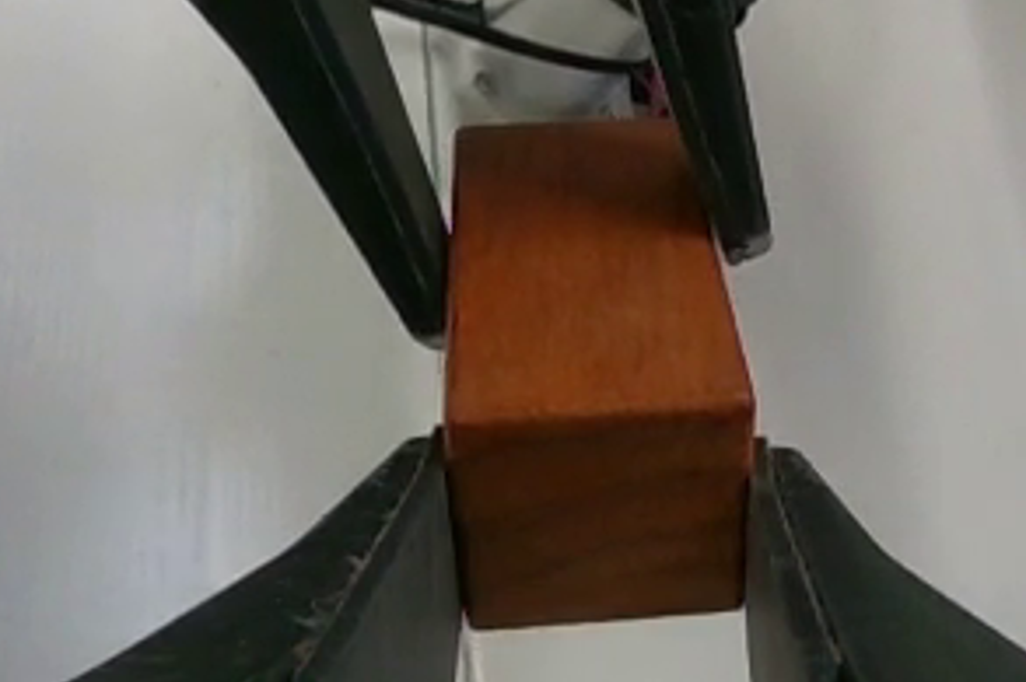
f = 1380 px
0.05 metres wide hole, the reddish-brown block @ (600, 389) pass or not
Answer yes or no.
yes
